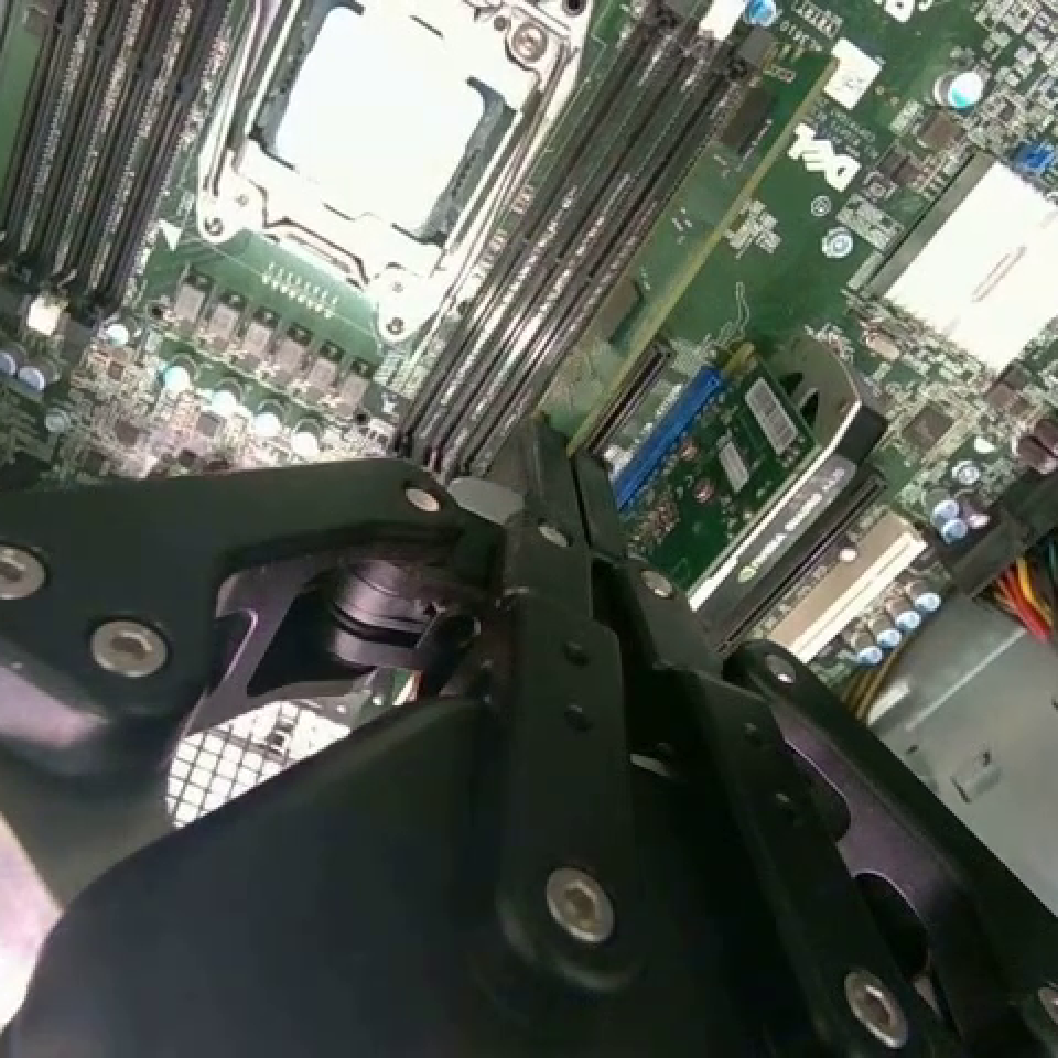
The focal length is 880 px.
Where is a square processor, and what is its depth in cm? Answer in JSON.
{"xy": [995, 258], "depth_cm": 22.6}
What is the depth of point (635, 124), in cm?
22.0
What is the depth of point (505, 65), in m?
0.21
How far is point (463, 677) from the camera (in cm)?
10.6
